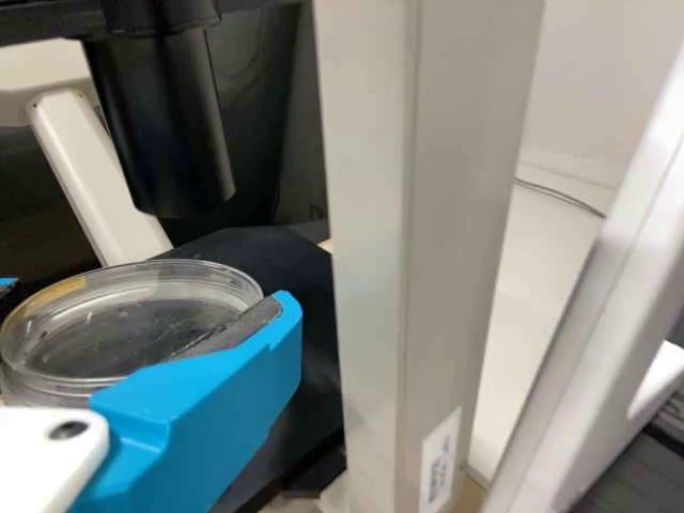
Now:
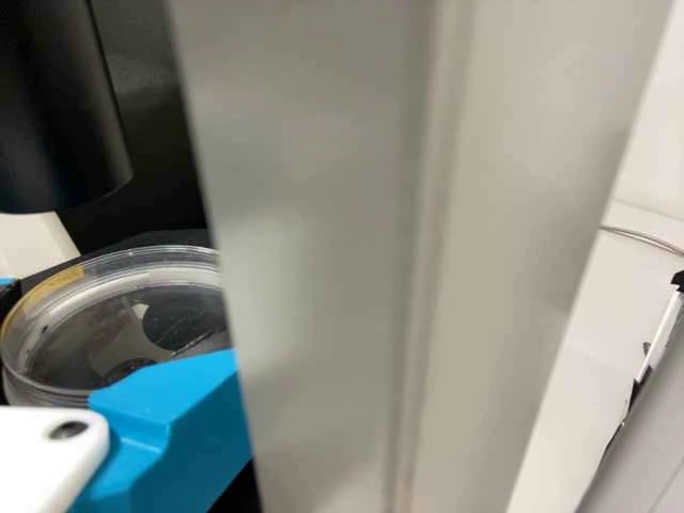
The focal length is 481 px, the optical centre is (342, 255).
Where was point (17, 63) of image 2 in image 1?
[178, 127]
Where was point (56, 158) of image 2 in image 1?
[194, 183]
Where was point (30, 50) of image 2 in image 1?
[185, 119]
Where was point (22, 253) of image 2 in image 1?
[133, 245]
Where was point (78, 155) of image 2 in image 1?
[207, 180]
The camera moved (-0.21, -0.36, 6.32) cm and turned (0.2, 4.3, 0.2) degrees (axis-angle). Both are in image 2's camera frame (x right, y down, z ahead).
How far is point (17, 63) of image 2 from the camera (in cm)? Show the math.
Same point in image 1: (178, 127)
Lens distortion: small
With the camera's turn undone = (178, 127) rotated by (-0.2, -4.3, -0.2) degrees = (136, 126)
Disparity in x = 136 − 17 = 119 px
Pixels from centre = 136 − 342 = -206 px
Depth = (focal length × move right − pixels from centre × move ahead) / disparity = (481 × (-0.21) − (-206) × 6.32) / 119 = (-101.01 − (-1301.92)) / 119 = 1200.91 / 119 = 10.1 cm
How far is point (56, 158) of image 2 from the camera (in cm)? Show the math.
Same point in image 1: (194, 183)
Lens distortion: small
With the camera's turn undone = (194, 183) rotated by (-0.2, -4.3, -0.2) degrees = (153, 183)
Disparity in x = 153 − 56 = 97 px
Pixels from centre = 153 − 342 = -189 px
Depth = (focal length × move right − pixels from centre × move ahead) / disparity = (481 × (-0.21) − (-189) × 6.32) / 97 = (-101.01 − (-1194.48)) / 97 = 1093.47 / 97 = 11.3 cm
